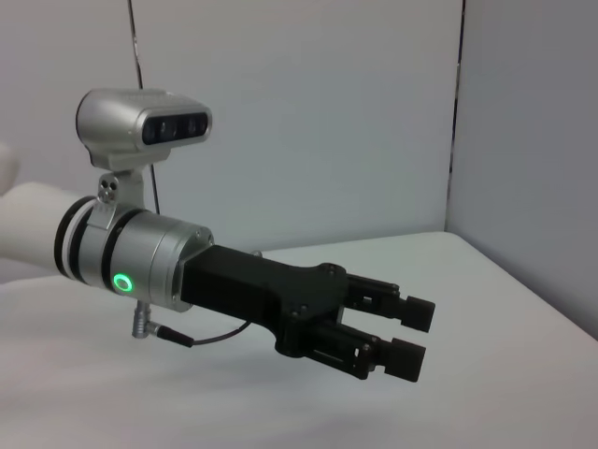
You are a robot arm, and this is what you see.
Estimate, in the real 3D scene, the distance from point (x=499, y=279) to point (x=79, y=60). I need it in centimeters. Spell it out.
Fifty-five centimetres

For this image, determine the depth of point (x=517, y=31). I need it in centimeters. Spell it out.
Sixty-three centimetres

Can you tell me which is farther away, point (x=79, y=60) or point (x=316, y=153)?
Point (x=316, y=153)

Tell me how far into the scene point (x=47, y=180) sits, measured from the camera. I need it in centimeters. Spell it out.
Sixty-seven centimetres

Please report the distance between the lens and point (x=325, y=187). I need it in centimeters. Spell it out.
Seventy-eight centimetres

